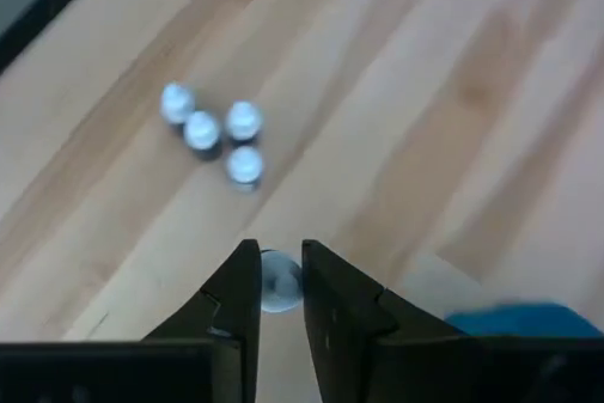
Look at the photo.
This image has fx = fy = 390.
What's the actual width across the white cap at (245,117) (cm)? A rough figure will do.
2 centimeters.
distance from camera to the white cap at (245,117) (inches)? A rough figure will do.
8 inches.
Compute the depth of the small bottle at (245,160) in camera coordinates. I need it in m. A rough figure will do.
0.20 meters.
